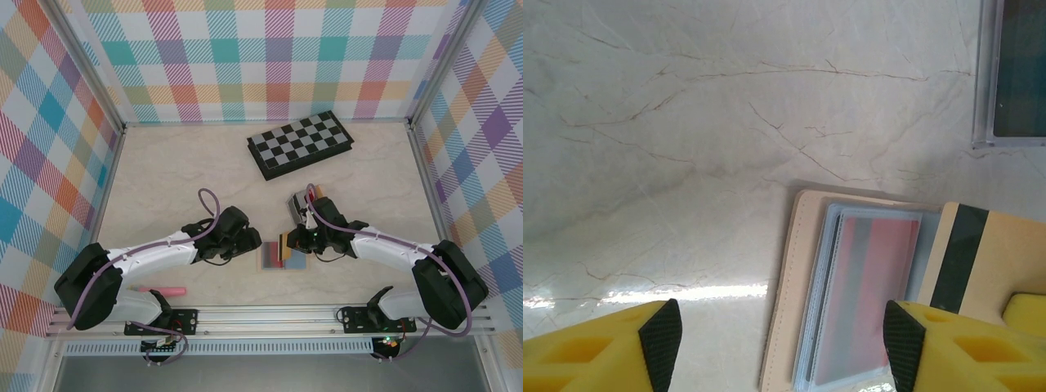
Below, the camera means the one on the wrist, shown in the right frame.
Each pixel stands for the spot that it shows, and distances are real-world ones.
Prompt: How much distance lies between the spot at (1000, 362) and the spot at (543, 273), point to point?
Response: Straight line: 12.9 centimetres.

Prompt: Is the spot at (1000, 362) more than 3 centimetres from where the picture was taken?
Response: yes

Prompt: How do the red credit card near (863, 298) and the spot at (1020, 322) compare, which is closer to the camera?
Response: Going with the spot at (1020, 322).

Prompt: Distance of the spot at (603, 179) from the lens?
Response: Estimated at 11.0 centimetres.

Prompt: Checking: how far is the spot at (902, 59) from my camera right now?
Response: Close to 16.2 centimetres.

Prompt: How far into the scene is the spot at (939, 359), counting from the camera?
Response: Its depth is about 6.3 centimetres.

